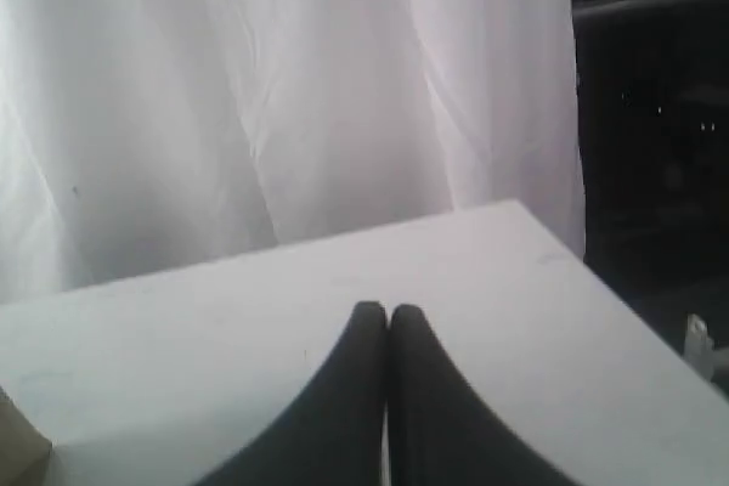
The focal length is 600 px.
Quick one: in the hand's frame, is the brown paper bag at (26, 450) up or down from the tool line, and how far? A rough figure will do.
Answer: 0.23 m down
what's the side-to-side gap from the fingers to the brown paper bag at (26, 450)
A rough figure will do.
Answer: 0.23 m to the left
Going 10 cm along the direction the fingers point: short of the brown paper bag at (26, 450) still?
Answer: yes
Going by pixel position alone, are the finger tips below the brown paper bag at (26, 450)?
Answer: no
